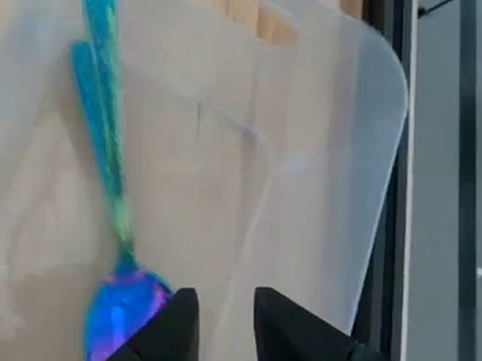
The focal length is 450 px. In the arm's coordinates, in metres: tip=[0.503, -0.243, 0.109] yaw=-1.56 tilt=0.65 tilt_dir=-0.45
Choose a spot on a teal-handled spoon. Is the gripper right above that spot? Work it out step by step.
Teal-handled spoon: at (126, 300)
Where the gripper would land: (138, 312)
Error right in the image ≈ -0.010 m
Error up in the image ≈ 0.004 m
Image right, in the arm's axes = (cos(yaw), sin(yaw)) = (cos(-1.56), sin(-1.56)) = (0.011, -1.000)
Image up, in the arm's axes = (-sin(yaw), cos(yaw)) = (1.000, 0.011)
Move = error right · image right + error up · image up = -0.010 · (0.011, -1.000) + 0.004 · (1.000, 0.011) = (0.004, 0.010) m
New position = tip + move = (0.503, -0.243) + (0.004, 0.010) = (0.507, -0.233) m
Distance to move = √(0.004² + 0.010²) = 0.011 m
Lined up (within 0.02 m)? 0.011 < 0.02, so yes
